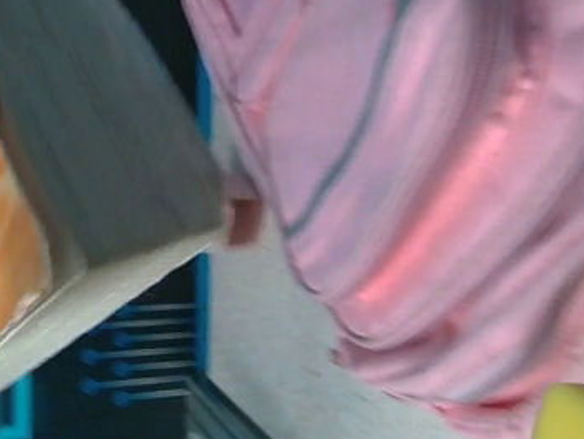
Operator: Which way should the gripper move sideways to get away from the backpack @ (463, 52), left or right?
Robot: Left.
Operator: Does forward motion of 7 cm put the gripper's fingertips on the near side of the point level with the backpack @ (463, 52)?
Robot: Yes.
